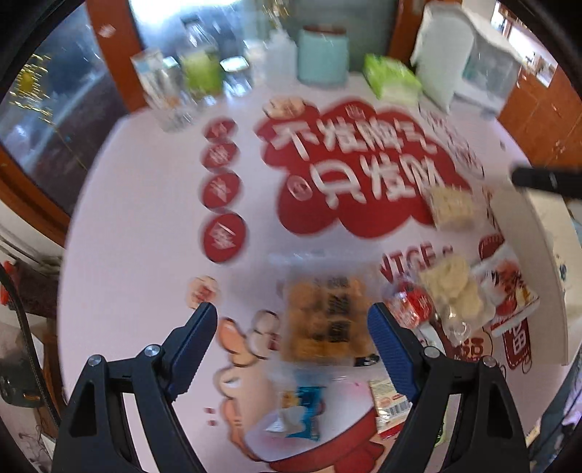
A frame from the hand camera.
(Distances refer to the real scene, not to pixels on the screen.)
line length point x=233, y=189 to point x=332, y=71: 12.8 inches.
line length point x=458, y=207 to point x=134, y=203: 17.2 inches.
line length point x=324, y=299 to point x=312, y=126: 10.7 inches.
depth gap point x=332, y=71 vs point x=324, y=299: 6.7 inches.
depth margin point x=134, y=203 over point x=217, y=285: 1.8 inches.
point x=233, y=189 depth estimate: 10.4 inches.
